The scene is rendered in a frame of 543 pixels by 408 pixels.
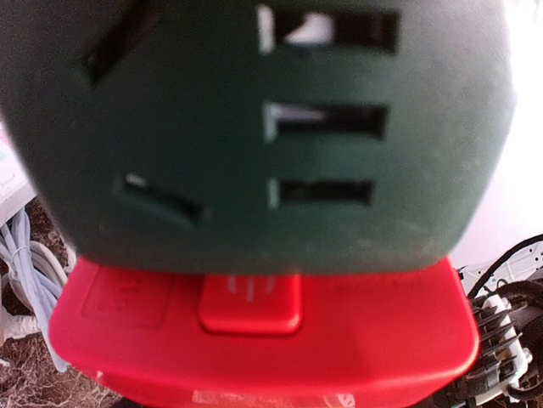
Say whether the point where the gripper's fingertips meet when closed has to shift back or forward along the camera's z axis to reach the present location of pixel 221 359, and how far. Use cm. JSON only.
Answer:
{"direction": "back", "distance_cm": 4.2}

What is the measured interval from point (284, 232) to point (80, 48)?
4.7cm

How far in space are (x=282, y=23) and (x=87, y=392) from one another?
0.968 feet

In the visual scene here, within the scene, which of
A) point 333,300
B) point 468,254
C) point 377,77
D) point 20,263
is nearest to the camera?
point 377,77

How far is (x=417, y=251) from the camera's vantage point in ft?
0.179

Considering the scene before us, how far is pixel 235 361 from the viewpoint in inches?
1.96

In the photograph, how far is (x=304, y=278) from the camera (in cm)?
6.1

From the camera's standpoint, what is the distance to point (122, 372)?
0.157 feet

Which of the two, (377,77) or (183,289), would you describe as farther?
(183,289)

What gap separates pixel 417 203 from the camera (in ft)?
0.156

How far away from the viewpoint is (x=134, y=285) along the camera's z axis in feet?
0.206

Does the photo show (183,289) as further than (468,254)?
No

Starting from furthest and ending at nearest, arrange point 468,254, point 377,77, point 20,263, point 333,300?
point 468,254
point 20,263
point 333,300
point 377,77

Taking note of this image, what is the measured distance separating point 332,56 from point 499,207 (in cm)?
80.4

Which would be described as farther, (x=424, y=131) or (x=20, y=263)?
(x=20, y=263)

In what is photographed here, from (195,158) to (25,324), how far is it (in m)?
0.238

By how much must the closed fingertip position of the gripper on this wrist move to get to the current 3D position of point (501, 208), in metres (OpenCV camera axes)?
(0.608, -0.046, 0.482)

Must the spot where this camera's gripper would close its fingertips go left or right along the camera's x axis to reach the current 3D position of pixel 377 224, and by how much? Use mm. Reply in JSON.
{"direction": "right", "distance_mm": 18}

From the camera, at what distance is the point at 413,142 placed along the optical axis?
4.2cm

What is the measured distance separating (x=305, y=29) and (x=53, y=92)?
4.2 centimetres

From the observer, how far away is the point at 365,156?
0.145ft

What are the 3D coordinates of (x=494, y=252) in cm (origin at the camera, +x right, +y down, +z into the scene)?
(63.5, 13.1, 62.2)

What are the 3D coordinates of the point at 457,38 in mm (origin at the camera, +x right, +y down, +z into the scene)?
(29, -25, 32)

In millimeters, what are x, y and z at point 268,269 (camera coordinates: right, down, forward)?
(1, 13, 58)

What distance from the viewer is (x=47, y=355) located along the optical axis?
184mm

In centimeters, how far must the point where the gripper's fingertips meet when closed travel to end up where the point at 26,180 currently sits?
21.7
